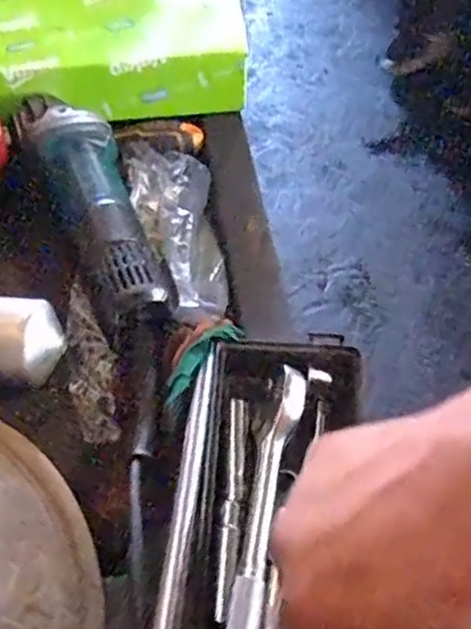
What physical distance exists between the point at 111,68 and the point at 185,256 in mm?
200

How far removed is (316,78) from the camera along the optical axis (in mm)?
2153

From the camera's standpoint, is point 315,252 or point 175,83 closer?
point 175,83

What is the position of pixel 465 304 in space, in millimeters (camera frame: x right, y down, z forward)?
(544, -26, 1610)

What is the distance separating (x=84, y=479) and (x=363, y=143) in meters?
1.64

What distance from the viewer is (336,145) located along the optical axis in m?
1.88

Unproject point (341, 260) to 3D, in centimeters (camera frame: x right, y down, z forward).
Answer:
(26.0, -13.4, 165.4)

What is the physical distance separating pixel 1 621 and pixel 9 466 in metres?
0.10

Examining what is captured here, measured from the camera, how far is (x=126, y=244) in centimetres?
46.5

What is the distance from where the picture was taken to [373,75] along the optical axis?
6.872 feet

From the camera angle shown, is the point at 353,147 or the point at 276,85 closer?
the point at 353,147

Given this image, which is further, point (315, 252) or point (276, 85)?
point (276, 85)

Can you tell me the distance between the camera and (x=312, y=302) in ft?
5.13

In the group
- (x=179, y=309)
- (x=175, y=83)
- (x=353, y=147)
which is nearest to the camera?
(x=179, y=309)

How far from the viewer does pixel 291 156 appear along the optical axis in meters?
1.90

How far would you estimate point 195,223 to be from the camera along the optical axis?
507mm

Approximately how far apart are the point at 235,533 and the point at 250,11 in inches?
93.59

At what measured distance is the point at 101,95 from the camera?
0.59 meters

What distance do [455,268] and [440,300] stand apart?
13.4 centimetres

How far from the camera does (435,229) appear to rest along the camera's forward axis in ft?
5.74

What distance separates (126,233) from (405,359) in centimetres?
118.3

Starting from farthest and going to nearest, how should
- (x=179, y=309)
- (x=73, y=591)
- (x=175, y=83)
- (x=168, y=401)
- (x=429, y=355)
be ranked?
(x=429, y=355) → (x=175, y=83) → (x=179, y=309) → (x=168, y=401) → (x=73, y=591)

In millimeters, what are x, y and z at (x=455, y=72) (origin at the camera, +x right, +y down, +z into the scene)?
(603, -666, 1843)
